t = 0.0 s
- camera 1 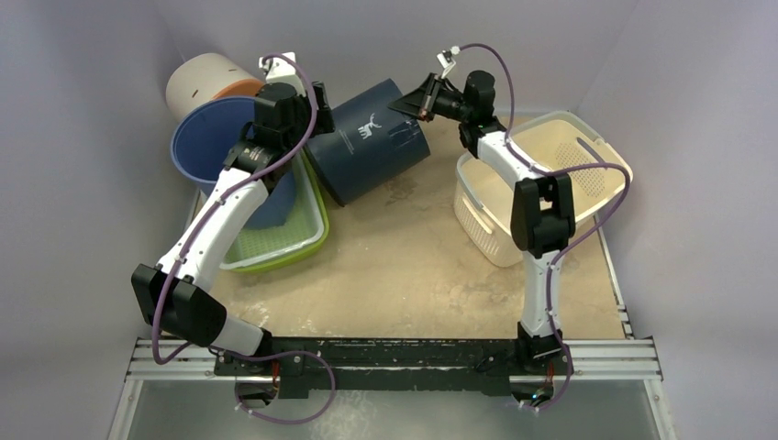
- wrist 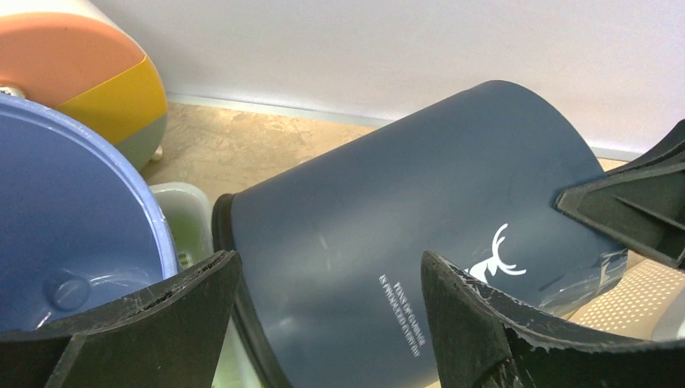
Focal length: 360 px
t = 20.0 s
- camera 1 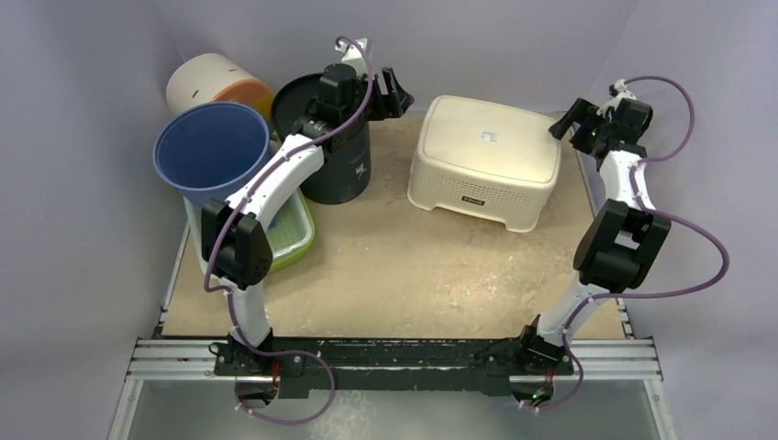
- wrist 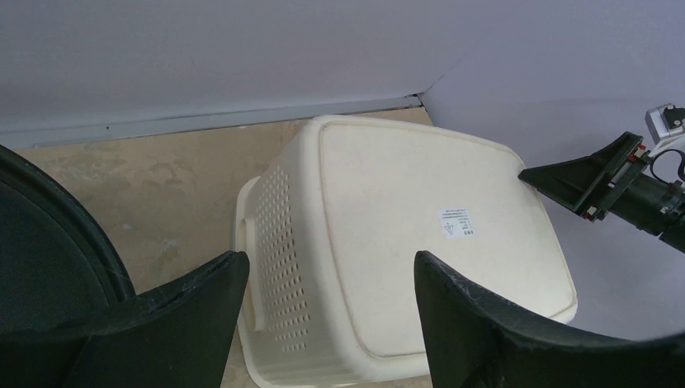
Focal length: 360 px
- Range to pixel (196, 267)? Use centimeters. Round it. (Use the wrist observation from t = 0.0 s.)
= 12
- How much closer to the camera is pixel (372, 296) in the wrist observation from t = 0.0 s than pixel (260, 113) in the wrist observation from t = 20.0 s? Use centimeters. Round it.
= 33
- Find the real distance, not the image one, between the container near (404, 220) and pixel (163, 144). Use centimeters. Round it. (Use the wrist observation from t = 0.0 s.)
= 41
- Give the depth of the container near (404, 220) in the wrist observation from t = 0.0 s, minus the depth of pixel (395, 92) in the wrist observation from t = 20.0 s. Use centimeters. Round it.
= -50
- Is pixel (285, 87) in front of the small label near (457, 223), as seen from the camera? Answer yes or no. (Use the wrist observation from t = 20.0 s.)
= No.
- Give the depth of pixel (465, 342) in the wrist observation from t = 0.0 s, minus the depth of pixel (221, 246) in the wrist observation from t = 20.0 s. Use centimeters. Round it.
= -33
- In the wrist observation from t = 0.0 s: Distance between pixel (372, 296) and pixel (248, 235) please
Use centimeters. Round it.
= 9
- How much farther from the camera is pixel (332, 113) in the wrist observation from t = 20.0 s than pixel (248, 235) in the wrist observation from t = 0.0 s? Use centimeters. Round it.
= 39
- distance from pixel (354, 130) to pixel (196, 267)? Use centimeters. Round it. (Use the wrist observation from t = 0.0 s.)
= 48
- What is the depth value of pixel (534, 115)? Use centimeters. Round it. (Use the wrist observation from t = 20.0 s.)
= 63
